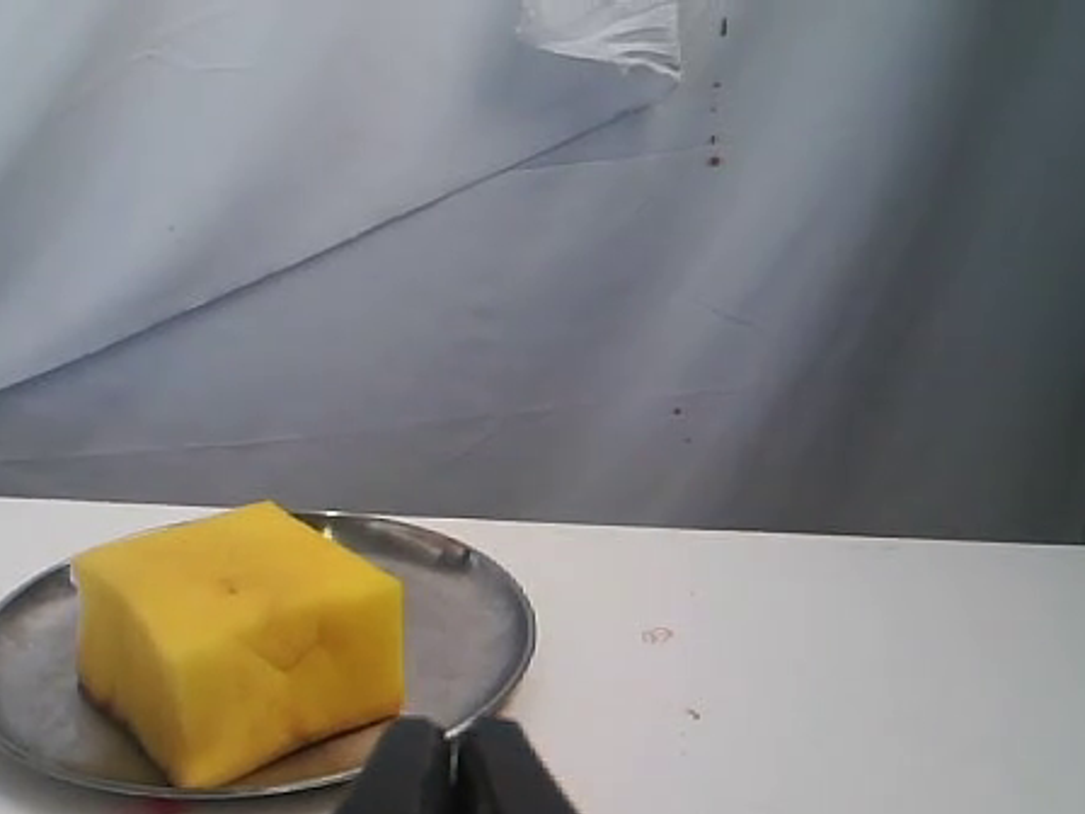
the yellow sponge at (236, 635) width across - 14.5 centimetres.
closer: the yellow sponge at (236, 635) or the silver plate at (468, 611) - The yellow sponge.
